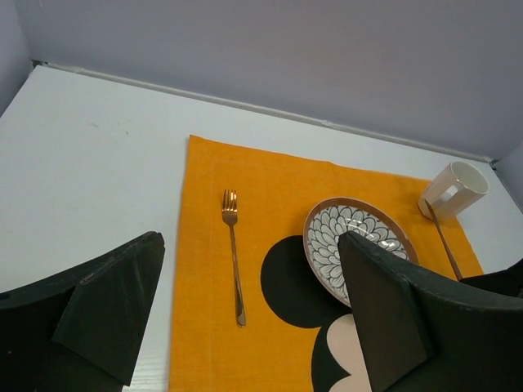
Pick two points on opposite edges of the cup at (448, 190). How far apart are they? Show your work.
Physical span ≈ 7.8 cm
Opposite edges: (435, 177), (466, 208)
Span in the image = √((466 - 435)² + (208 - 177)²) = 44 px
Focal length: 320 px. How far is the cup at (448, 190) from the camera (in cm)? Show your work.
Distance = focal length × physical span / span in the image = 320 × 7.8 / 44 = 56.7 cm
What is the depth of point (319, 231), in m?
0.526
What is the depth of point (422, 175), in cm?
74.2
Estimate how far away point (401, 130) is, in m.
0.808
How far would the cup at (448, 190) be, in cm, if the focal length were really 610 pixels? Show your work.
Distance = focal length × physical span / span in the image = 610 × 7.8 / 44 = 108.1 cm
